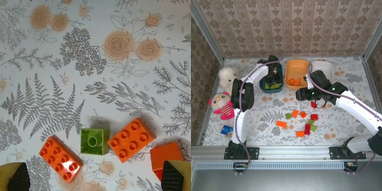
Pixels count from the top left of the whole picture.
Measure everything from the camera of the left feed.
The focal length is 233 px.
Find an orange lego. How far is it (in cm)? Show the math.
Pixel: (132, 139)
Edge pixels: (114, 152), (147, 126)
Size in pixels = √((147 - 114)² + (152 - 126)²) = 42 px
Physical size ≈ 5.1 cm
Depth = focal length · physical size / size in pixels = 233 · 5.1 / 42 = 28.3 cm
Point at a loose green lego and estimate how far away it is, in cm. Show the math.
Pixel: (95, 140)
Edge pixels: (80, 141), (107, 142)
Size in pixels = √((107 - 80)² + (142 - 141)²) = 27 px
Physical size ≈ 3.5 cm
Depth = focal length · physical size / size in pixels = 233 · 3.5 / 27 = 30.2 cm
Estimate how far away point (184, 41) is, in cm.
27.7
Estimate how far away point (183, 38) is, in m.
0.277
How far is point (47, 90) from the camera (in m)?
0.354
